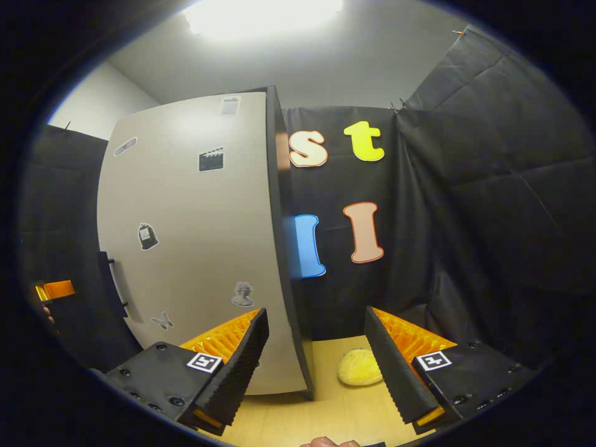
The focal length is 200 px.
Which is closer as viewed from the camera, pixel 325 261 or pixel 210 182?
pixel 210 182

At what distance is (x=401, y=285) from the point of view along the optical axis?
800 mm

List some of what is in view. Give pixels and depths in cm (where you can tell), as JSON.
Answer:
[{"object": "door", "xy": [196, 248], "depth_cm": 28.9}, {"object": "table", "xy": [320, 416]}]

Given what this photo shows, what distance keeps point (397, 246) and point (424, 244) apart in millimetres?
132

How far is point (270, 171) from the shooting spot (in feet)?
1.002

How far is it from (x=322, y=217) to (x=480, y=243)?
2.099 feet

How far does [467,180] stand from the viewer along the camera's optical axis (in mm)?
458

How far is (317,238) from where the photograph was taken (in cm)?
84.1

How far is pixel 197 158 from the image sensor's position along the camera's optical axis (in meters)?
0.302

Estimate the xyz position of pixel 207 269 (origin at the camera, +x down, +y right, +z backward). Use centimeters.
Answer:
(8.2, -14.7, -29.0)

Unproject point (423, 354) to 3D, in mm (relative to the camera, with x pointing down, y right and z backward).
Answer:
(76, 62, -64)

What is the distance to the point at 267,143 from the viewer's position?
30.3 centimetres

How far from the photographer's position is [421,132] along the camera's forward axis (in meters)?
0.669

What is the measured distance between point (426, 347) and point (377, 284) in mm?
855

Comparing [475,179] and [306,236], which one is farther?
[306,236]

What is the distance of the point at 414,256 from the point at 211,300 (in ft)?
2.714

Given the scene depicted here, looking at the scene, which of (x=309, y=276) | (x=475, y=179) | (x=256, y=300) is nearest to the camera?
(x=256, y=300)

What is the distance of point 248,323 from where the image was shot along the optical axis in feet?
0.400
